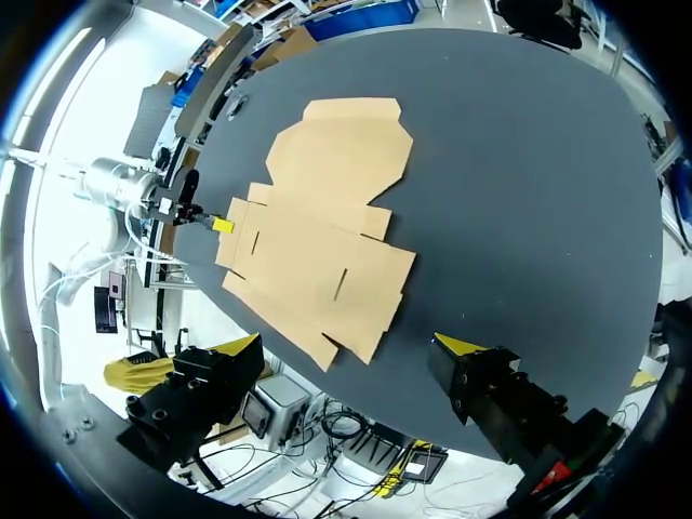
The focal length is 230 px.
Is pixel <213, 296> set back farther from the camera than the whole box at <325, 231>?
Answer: yes
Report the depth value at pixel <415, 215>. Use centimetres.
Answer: 25.6
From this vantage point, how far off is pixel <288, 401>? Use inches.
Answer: 36.9
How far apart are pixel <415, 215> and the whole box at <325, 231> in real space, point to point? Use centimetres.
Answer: 12.5
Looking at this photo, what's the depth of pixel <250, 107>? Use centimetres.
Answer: 50.0
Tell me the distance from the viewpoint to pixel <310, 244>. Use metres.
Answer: 0.323
